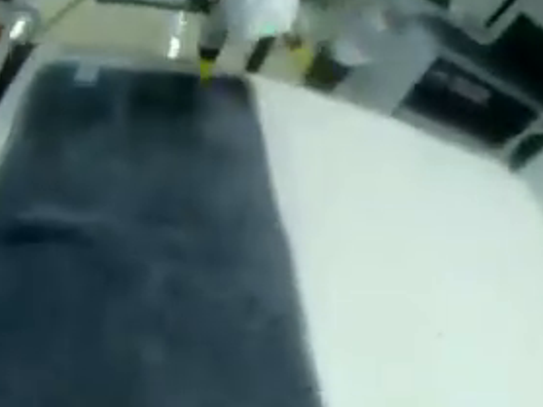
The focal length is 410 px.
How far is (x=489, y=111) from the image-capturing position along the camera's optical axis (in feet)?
7.658

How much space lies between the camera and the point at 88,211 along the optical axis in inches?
15.48

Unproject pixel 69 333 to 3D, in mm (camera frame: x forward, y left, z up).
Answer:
(296, 168, -92)

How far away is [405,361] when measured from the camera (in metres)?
0.412

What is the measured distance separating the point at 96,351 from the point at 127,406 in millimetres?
51

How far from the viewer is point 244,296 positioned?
383mm

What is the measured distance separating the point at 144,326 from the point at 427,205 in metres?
0.501

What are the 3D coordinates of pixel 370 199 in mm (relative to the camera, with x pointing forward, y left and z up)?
(596, -144, 8)

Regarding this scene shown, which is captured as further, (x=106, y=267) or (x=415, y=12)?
(x=415, y=12)

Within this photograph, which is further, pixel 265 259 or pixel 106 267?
pixel 265 259

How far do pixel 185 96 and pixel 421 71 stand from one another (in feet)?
6.085

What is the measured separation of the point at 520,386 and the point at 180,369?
46.1 cm

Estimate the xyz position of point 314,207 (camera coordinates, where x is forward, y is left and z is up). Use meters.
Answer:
(0.531, -0.055, -0.005)

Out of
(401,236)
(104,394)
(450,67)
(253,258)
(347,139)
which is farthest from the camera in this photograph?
(450,67)

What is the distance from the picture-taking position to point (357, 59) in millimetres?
2482

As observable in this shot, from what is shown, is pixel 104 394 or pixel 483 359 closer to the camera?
pixel 104 394

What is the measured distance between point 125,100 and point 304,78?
214.7 centimetres

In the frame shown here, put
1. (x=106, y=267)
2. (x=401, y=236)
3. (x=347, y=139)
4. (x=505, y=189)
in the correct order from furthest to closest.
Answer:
(x=505, y=189)
(x=347, y=139)
(x=401, y=236)
(x=106, y=267)

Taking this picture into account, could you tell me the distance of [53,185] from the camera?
1.313 ft

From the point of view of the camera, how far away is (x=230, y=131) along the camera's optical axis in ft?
1.883

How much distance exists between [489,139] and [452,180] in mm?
2093

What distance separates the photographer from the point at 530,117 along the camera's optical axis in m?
2.348

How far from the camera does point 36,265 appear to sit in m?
0.328
